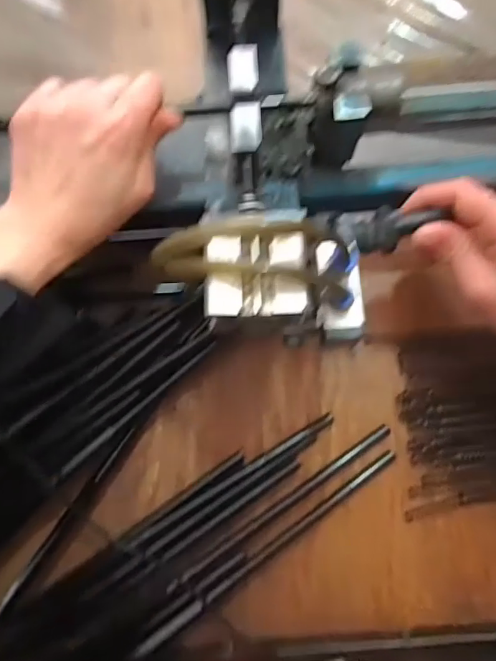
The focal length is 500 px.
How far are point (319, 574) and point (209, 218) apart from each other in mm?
272

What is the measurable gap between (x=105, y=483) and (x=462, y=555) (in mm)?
264

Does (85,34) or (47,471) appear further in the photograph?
(85,34)

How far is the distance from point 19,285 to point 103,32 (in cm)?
32.5

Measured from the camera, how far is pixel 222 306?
0.824 feet

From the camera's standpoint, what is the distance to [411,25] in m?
0.444

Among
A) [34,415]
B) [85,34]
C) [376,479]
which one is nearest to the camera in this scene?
[34,415]

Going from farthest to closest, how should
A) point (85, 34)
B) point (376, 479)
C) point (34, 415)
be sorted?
point (85, 34) > point (376, 479) > point (34, 415)

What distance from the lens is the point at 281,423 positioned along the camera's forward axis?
398 mm

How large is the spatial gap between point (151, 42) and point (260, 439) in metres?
0.378

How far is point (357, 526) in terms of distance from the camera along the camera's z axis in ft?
1.268

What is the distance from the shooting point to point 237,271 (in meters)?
0.253

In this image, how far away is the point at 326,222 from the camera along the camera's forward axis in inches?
11.63

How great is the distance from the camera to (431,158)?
439 mm

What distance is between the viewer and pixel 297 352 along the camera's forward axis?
0.405 meters

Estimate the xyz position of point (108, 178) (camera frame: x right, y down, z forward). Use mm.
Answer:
(-80, -88, 278)

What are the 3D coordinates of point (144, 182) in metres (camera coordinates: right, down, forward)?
(-0.064, -0.092, 0.300)

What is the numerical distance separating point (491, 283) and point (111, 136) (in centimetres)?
23.7

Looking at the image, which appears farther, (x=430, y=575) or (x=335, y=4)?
(x=335, y=4)

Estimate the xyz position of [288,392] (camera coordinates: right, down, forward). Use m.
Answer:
(0.032, 0.047, 0.402)

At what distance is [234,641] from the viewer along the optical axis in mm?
374
